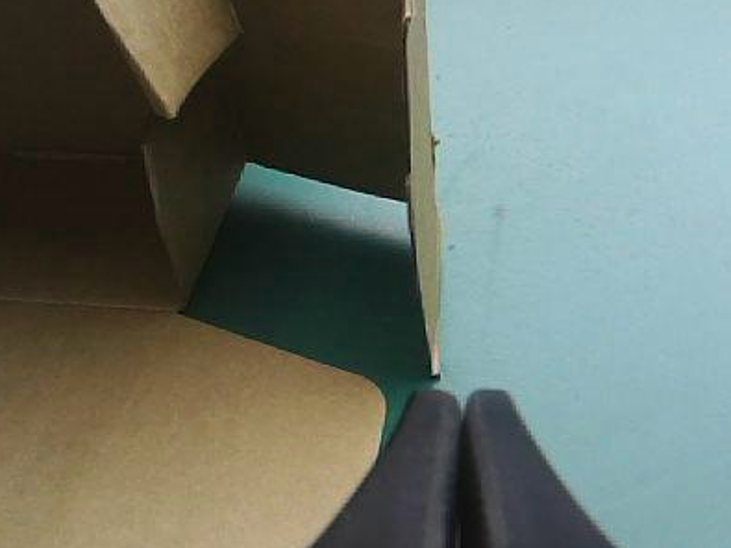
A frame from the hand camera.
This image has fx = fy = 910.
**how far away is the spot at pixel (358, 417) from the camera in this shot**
Approx. 13.7in

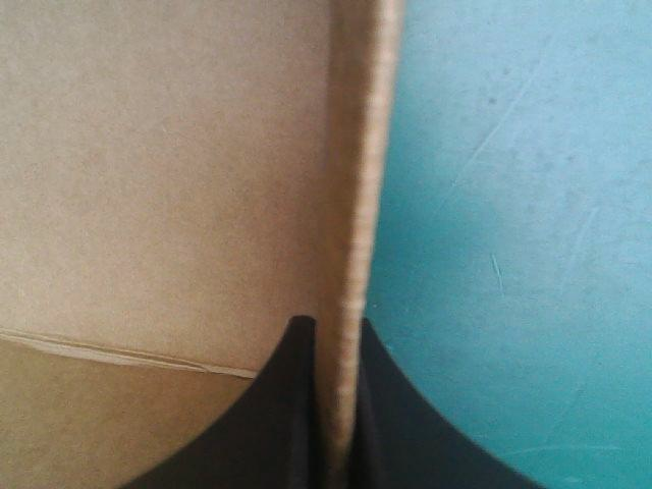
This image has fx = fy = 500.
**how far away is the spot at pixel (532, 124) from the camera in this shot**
Approx. 6.2in

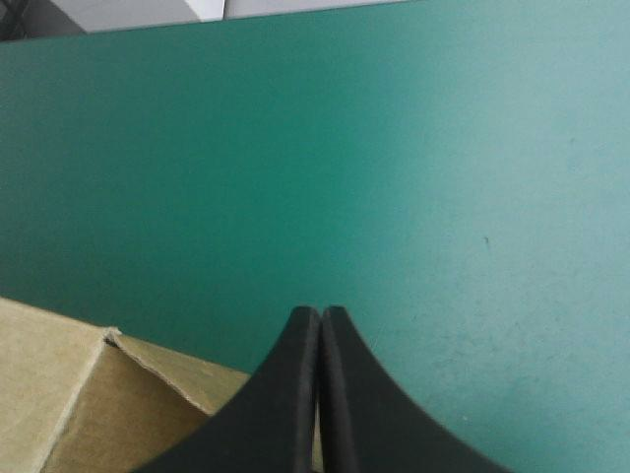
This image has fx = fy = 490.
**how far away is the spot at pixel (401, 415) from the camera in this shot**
Approx. 2.9in

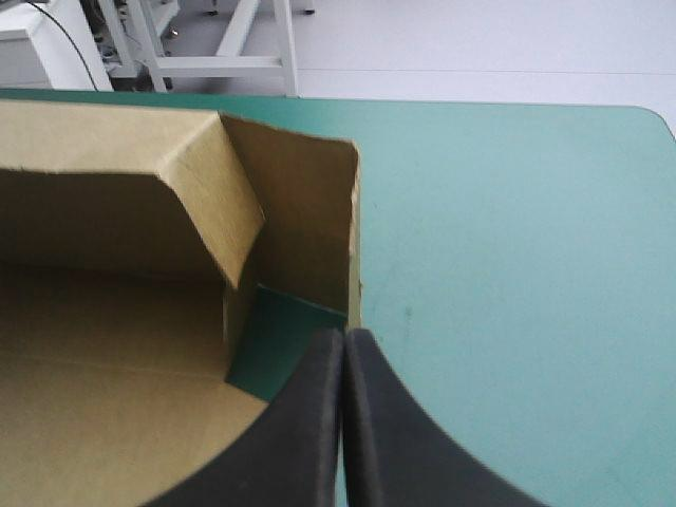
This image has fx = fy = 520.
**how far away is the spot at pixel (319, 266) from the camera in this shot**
Approx. 16.7in

